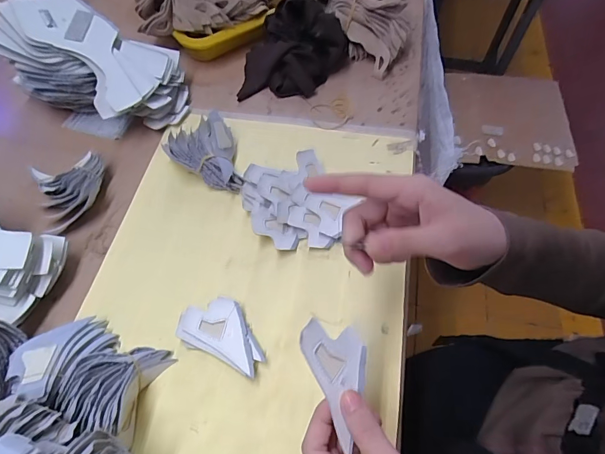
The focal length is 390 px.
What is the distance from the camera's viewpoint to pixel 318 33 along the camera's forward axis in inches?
19.97

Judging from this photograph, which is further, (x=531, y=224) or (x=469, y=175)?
(x=469, y=175)

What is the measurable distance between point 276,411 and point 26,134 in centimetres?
45.9

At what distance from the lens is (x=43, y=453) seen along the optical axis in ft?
0.786

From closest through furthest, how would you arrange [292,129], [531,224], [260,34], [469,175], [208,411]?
1. [531,224]
2. [208,411]
3. [292,129]
4. [260,34]
5. [469,175]

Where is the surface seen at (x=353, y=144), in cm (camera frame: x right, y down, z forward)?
(6.2, -10.2, 48.9)

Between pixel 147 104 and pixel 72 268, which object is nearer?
pixel 72 268

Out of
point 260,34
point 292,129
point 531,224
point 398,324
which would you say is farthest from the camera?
point 260,34

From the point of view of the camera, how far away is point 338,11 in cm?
52.4

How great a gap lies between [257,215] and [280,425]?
20.3 cm

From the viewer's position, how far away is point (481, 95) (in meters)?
1.058

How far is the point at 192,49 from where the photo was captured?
0.535m

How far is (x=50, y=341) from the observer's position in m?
0.326

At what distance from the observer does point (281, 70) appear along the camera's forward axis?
519mm

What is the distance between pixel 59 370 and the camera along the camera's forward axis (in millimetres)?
314

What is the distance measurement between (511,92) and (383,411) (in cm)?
103.9

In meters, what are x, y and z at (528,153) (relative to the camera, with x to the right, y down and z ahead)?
(0.546, -0.176, 0.979)

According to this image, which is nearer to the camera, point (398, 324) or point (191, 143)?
point (398, 324)

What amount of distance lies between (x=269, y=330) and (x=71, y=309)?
205 millimetres

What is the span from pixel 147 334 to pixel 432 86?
66.0cm

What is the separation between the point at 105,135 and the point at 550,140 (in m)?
0.992

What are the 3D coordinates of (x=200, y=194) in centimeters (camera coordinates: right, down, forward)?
(-11.8, -3.7, 44.6)

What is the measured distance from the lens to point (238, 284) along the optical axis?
1.291 ft
